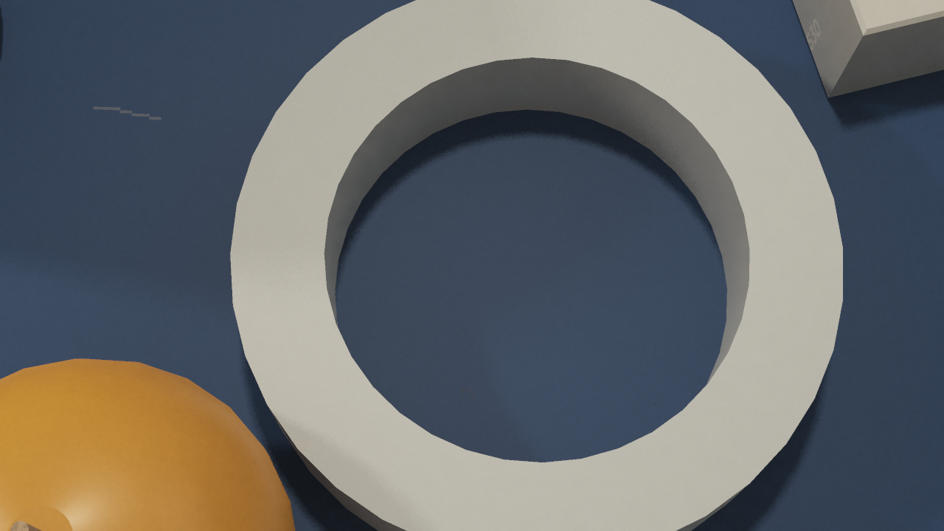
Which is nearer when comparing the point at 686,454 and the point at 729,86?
the point at 686,454

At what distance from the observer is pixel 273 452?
28.0 cm

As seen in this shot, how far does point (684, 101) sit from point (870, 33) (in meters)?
0.04

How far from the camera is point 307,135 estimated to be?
0.899 ft

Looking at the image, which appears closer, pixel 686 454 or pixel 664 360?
pixel 686 454

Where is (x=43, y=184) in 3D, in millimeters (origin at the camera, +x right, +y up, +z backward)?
(-85, 16, -296)

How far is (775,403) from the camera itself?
25.9 cm

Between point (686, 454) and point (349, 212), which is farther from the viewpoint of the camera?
point (349, 212)

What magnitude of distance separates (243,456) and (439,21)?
3.69 inches

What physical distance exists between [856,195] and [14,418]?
0.17 metres

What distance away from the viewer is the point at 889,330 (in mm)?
288

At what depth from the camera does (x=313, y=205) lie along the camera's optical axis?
27.0cm

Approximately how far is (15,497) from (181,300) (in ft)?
0.26

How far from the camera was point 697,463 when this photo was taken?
10.08 inches

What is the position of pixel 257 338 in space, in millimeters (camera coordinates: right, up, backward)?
(-38, -13, -262)

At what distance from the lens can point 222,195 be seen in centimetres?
29.6

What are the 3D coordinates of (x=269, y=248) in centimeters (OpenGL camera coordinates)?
(-3.6, 0.3, -26.7)

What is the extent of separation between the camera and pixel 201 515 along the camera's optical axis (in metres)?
0.22

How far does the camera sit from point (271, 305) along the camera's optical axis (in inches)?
10.40

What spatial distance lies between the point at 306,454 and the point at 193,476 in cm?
3.5

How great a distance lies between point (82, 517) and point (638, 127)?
0.13m
